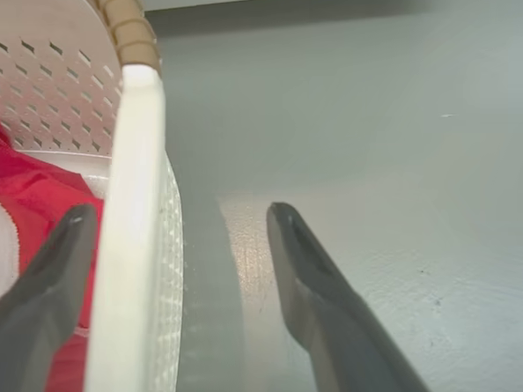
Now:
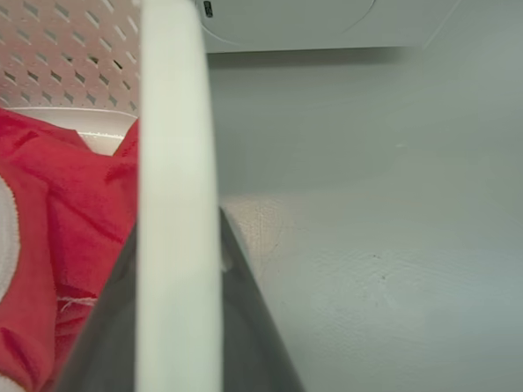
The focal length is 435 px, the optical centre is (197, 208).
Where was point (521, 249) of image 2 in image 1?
out of view
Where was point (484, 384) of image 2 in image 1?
out of view
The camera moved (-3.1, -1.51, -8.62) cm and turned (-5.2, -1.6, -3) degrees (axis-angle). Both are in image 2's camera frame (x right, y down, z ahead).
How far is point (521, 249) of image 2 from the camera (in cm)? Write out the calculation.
Same point in image 1: out of view, so can't triangulate
Depth by eye ~ 29.3 cm
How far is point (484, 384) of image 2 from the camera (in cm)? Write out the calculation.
Same point in image 1: out of view, so can't triangulate
Depth by eye ~ 28.2 cm
